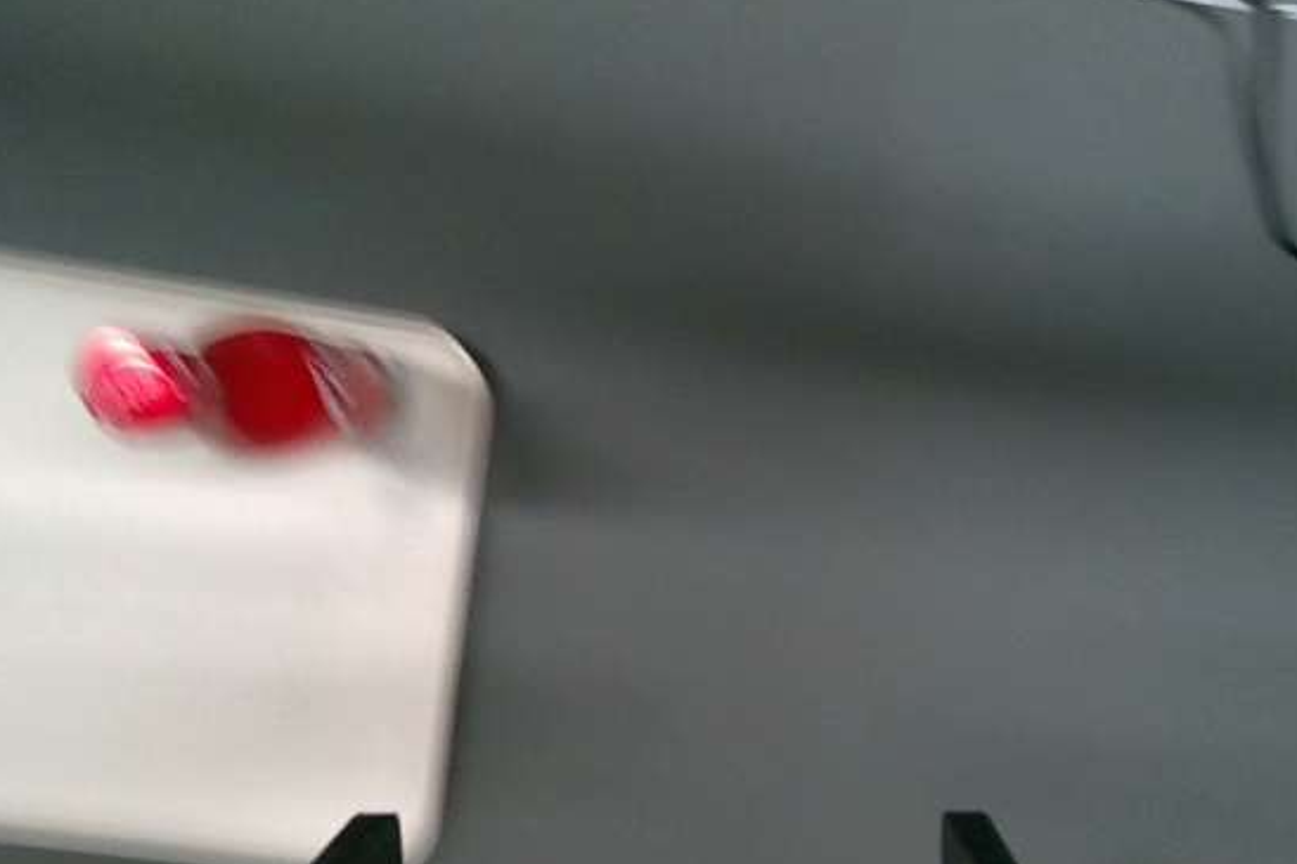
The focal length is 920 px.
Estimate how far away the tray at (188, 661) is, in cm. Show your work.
Actual size ≈ 27.6 cm
Opposite edges: (160, 858), (227, 291)
Apparent size = √((227 - 160)² + (858 - 291)²) = 571 px
Depth = focal length · actual size / apparent size = 920 · 27.6 / 571 = 44.5 cm
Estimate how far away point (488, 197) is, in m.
0.42
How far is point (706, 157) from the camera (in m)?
0.43
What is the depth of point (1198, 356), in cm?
45.9
